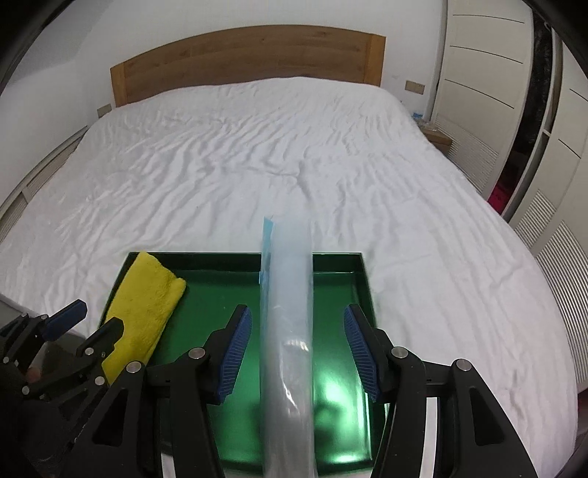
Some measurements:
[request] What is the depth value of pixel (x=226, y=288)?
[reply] approx. 0.262 m
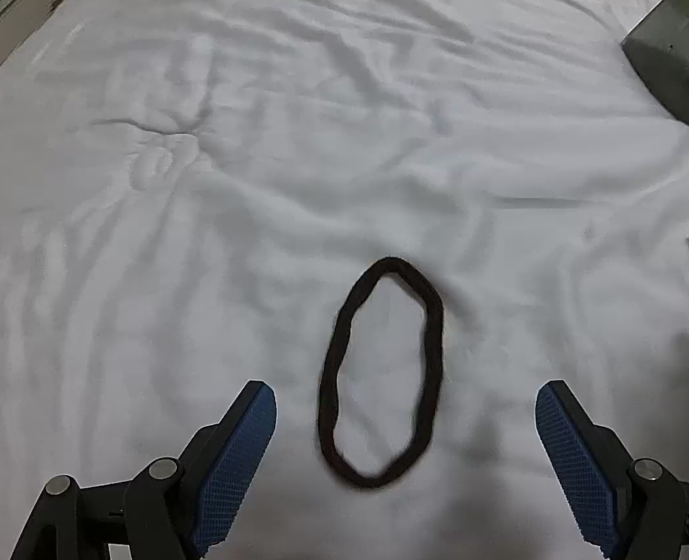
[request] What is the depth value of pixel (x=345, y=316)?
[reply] approx. 0.149 m
